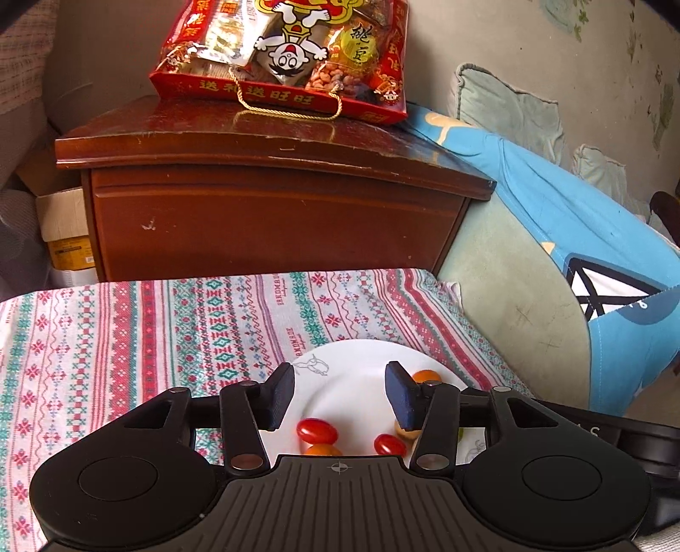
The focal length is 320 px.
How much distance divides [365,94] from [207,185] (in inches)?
12.05

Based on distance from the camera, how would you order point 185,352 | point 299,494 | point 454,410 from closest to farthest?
point 299,494
point 454,410
point 185,352

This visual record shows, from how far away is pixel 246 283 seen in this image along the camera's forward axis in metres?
0.319

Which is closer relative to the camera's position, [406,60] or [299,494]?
[299,494]

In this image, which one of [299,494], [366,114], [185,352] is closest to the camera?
[299,494]

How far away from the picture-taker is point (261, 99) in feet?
1.325

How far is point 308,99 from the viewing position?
1.347 feet

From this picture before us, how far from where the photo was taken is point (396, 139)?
0.386 m

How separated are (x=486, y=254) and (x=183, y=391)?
1.273 ft

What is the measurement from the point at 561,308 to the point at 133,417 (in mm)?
362

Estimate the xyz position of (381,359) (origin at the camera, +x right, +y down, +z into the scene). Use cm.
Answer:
(3.8, 6.2, 29.3)

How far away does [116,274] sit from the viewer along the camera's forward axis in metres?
0.280

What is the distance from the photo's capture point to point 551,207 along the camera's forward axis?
0.284m

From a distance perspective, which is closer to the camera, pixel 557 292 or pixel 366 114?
pixel 557 292

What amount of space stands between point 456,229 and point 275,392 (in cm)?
37.9

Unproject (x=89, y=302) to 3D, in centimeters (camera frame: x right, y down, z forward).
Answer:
(-24.6, 0.9, 23.8)

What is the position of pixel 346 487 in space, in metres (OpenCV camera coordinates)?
(0.001, 0.037, 0.052)

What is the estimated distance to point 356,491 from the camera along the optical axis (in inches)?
2.02

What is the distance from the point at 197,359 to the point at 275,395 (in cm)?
17.5

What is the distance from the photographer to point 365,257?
0.387 m

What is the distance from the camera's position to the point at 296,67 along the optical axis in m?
0.364

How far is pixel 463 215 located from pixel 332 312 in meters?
0.225

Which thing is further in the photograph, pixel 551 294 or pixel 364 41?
pixel 364 41
